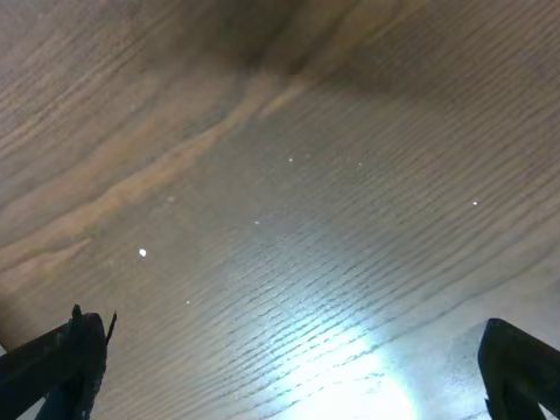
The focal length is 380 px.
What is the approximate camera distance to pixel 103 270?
0.259 metres

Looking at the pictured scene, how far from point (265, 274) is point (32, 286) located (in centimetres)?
16.5

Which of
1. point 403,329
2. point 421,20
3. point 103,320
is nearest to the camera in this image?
point 421,20

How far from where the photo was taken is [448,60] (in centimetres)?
21.5

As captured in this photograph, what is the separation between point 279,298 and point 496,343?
0.556 feet

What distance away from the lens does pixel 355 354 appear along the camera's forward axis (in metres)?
0.245

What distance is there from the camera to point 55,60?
244 millimetres

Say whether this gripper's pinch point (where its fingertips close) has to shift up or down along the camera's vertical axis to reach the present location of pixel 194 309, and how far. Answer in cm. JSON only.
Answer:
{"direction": "down", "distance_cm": 3.2}

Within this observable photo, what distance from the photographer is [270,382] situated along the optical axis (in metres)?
0.254

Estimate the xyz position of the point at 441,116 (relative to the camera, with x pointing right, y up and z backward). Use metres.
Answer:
(0.095, 0.055, -0.219)

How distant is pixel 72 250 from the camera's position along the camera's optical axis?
260 millimetres

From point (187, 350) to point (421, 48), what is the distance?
0.242 meters

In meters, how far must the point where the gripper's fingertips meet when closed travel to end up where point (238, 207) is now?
0.154

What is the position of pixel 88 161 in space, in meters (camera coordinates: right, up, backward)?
(-0.125, 0.032, -0.250)

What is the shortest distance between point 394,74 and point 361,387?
20.0cm

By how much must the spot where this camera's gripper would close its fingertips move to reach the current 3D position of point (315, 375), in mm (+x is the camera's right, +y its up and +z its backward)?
(21, -75, -155)

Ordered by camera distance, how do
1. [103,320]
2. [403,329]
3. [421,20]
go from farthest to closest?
[103,320] > [403,329] > [421,20]

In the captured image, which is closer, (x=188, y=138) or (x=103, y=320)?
(x=188, y=138)

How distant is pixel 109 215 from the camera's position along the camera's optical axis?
0.831 ft

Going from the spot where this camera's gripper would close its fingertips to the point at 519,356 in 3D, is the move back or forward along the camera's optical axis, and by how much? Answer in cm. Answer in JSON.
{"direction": "back", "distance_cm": 1.7}

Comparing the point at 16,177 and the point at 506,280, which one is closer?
the point at 506,280

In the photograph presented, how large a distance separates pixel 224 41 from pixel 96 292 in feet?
0.610

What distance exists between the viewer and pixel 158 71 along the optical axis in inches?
9.34

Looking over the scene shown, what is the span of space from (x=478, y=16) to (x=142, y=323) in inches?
11.16

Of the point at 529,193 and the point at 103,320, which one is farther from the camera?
the point at 103,320

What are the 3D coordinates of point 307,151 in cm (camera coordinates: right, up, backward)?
(1.7, 3.6, -23.2)

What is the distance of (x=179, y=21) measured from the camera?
23.2 centimetres
